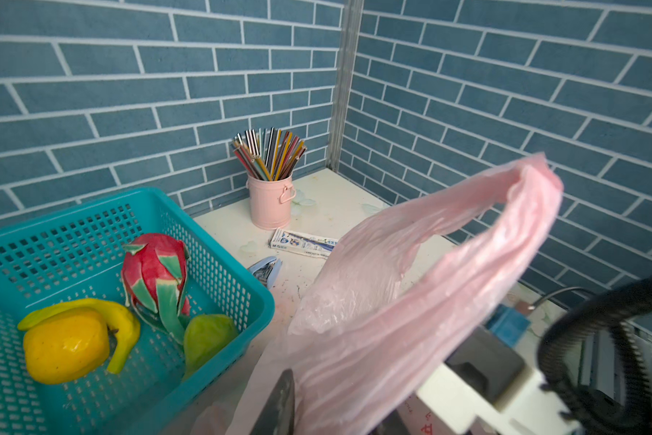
### If you pan a magnifier downward starting at the photo's top edge, which of the dragon fruit at x=155, y=264 or the yellow fruit at x=65, y=345 does it pass over first?
The dragon fruit.

### Scrolling through this picture from its upper end, which of the yellow fruit at x=65, y=345 or the dragon fruit at x=155, y=264 do you come across first?
The dragon fruit.

### In which direction, leftward or rightward from the camera, would a sideways sweep of the yellow fruit at x=65, y=345 bring it into contact with the green fruit at x=210, y=331?
Rightward.

### Shove the green fruit at x=210, y=331 away from the yellow fruit at x=65, y=345: does it go left or right in this picture?
Right.

